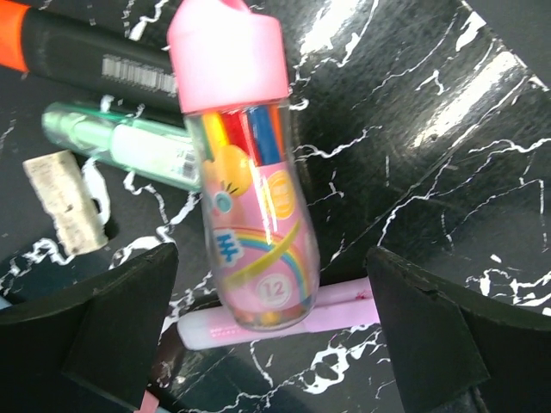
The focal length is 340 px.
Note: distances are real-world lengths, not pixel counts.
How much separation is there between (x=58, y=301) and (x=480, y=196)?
0.172 m

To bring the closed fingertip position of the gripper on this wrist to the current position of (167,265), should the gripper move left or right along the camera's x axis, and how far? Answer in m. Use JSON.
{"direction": "left", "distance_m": 0.042}

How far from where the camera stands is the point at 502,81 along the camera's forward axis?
5.52 inches

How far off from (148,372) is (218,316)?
0.071m

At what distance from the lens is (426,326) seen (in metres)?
0.091

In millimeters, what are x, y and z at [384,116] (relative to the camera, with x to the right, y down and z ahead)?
(48, -42, 151)

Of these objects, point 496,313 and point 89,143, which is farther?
point 89,143

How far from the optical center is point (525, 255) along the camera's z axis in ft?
0.548

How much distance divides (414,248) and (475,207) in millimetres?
35

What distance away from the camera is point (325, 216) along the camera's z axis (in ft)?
0.560

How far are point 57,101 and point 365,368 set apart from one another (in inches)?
8.86

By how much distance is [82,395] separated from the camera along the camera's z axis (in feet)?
0.252

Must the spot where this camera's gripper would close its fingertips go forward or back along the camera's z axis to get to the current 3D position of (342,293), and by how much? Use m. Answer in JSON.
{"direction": "forward", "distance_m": 0.023}

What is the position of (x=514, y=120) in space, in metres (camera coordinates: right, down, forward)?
(0.104, -0.039, 0.145)

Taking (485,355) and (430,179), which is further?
(430,179)

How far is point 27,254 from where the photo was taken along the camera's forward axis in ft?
0.657

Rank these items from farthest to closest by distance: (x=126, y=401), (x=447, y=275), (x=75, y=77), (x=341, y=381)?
(x=341, y=381) > (x=447, y=275) > (x=75, y=77) > (x=126, y=401)

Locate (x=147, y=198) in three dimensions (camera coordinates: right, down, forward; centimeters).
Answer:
(-6.9, -0.6, 17.8)

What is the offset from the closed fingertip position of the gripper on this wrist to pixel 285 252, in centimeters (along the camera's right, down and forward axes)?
(0.5, -0.2, -1.4)

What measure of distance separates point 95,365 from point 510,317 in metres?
0.097

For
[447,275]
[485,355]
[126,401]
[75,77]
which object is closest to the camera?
[485,355]

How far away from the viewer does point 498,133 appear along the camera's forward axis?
0.486ft

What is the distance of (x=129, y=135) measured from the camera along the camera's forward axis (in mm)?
153

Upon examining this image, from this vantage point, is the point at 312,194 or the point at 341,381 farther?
the point at 341,381

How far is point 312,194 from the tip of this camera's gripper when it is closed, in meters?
0.038

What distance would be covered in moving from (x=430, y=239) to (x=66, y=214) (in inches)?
7.39

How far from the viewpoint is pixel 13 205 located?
189mm
